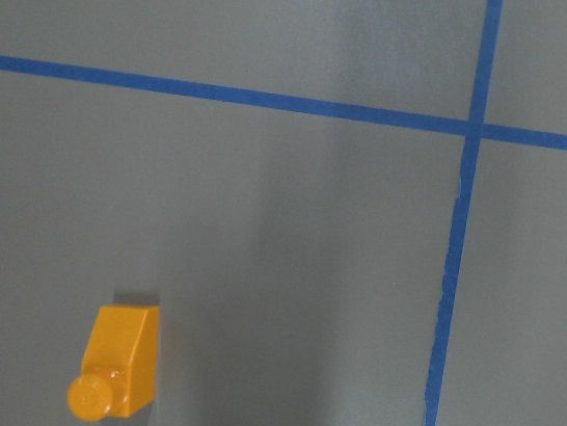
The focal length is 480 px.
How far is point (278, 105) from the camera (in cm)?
32.2
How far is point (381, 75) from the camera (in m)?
0.320
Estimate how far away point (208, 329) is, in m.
0.323
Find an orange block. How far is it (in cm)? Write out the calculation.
Location: (114, 387)
Edge pixels: (109, 416), (117, 304)
Apparent size = √((117 − 109)² + (416 − 304)²) = 112 px
True size ≈ 6.9 cm
Distance = focal length × true size / apparent size = 480 × 6.9 / 112 = 29.6 cm
